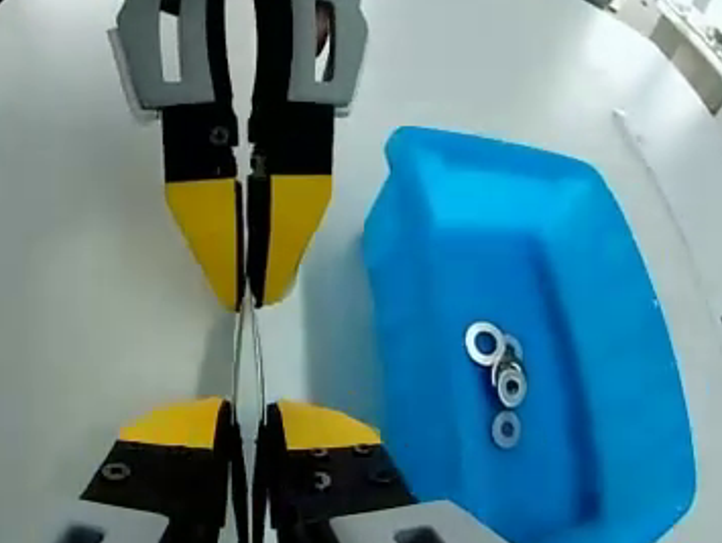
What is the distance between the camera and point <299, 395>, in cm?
Roughly 14.3 centimetres.
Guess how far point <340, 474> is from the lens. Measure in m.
0.079 metres from the camera.
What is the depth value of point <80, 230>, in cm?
Somewhere near 14.1 centimetres.
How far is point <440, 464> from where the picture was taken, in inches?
Maybe 4.5 inches.
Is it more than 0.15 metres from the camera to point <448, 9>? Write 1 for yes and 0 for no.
1
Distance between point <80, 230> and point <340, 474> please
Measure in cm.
That's roughly 13.4 centimetres.
